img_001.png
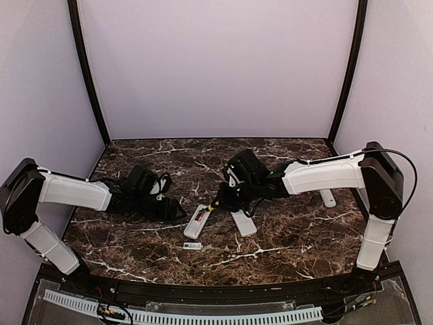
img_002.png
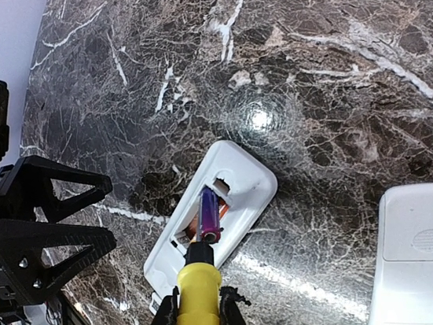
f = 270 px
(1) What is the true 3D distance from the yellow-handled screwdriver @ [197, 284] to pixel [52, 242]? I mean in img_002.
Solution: I get 100 mm.
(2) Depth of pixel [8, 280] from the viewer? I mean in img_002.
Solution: About 123 mm from the camera.
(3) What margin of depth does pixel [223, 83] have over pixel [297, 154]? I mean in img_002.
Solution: 28 mm, approximately.
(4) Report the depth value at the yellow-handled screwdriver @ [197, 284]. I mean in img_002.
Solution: 95 mm.
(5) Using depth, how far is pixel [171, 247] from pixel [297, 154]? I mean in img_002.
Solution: It's about 104 mm.
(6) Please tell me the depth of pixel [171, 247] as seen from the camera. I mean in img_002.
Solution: Its depth is about 179 mm.
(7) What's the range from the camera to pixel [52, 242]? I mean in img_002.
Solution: Depth: 135 mm.
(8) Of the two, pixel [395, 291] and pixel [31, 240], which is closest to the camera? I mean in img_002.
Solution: That would be pixel [395, 291].
